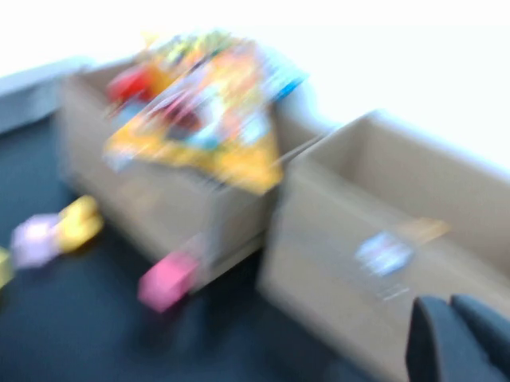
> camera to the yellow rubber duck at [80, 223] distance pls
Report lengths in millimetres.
618 mm
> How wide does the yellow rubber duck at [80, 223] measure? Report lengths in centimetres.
5.1 cm
